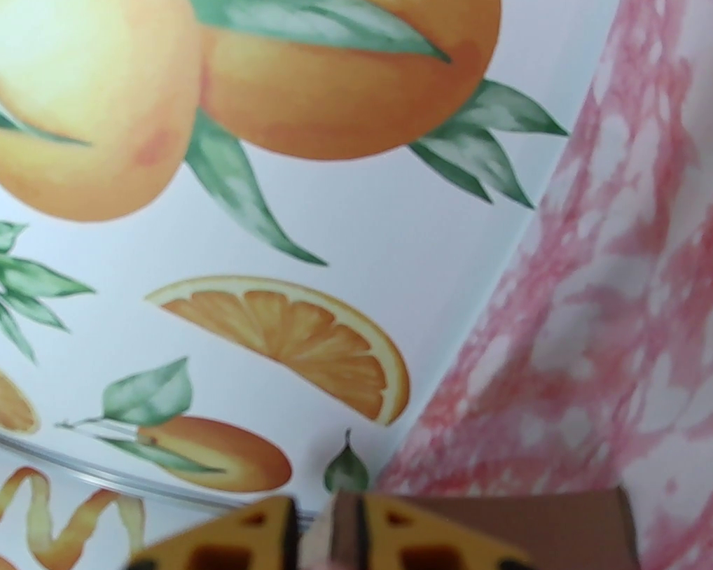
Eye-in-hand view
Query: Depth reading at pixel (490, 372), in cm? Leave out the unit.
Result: 41.6
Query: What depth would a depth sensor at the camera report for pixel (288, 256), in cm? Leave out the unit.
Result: 45.8
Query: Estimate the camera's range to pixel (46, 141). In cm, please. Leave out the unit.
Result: 36.3
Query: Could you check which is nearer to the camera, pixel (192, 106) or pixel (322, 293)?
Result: pixel (192, 106)
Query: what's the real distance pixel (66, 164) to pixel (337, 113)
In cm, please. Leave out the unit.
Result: 27.0
